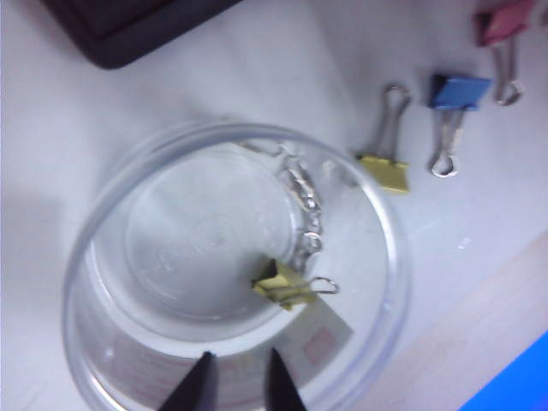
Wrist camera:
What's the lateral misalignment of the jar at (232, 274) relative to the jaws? 1.3cm to the left
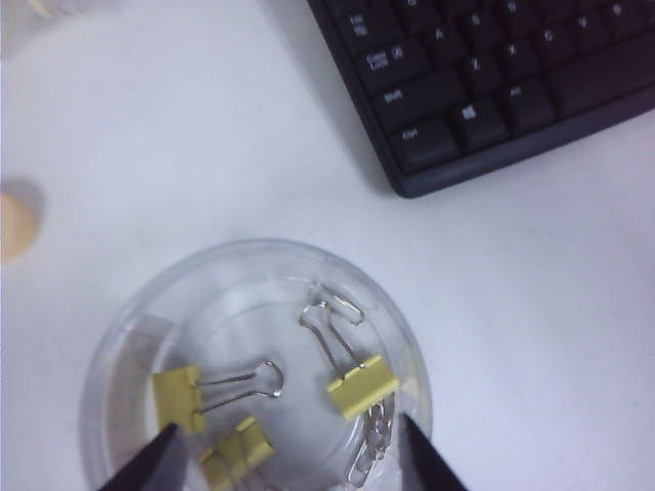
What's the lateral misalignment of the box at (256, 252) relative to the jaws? 2.8cm to the left
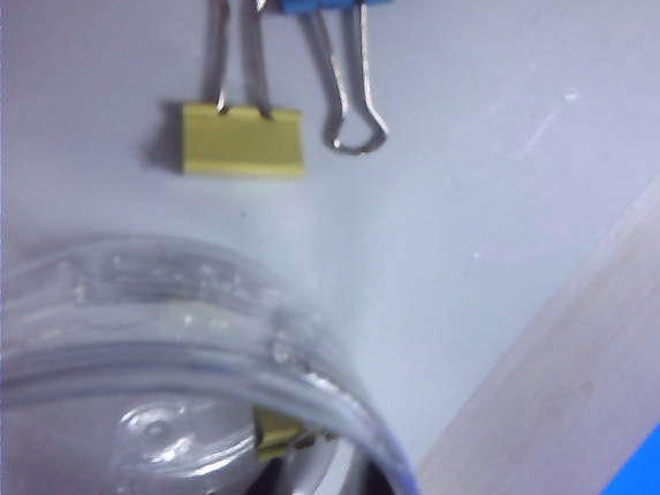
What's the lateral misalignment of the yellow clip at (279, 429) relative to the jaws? 1.7cm to the left
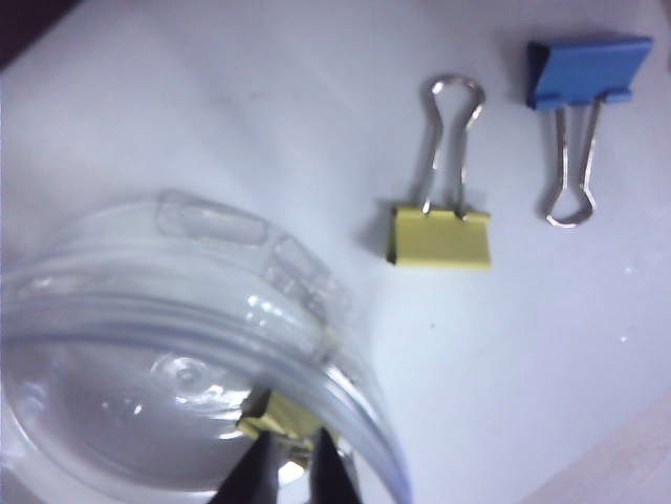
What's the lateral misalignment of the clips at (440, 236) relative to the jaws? 3.4cm to the right
